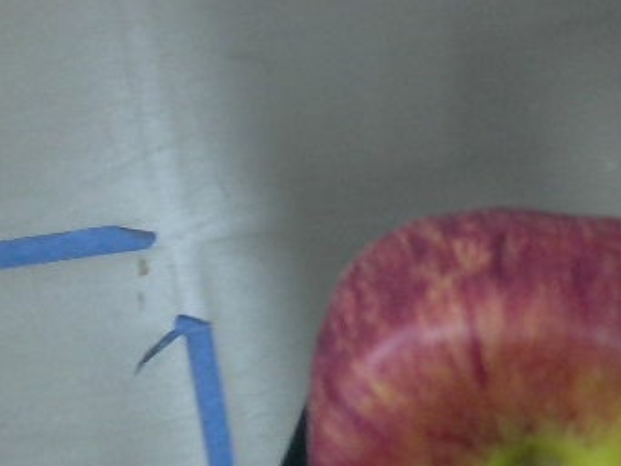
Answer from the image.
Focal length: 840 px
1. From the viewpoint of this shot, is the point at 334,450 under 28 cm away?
Yes.
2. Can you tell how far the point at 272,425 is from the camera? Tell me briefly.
I'd estimate 30.8 cm.
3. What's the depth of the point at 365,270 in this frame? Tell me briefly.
Estimated at 13.6 cm.
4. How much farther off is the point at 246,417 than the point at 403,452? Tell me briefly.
It's 19.2 cm deeper.
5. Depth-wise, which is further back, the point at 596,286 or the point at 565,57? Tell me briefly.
That's the point at 565,57.
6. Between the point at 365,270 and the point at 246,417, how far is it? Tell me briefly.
roughly 18.6 cm
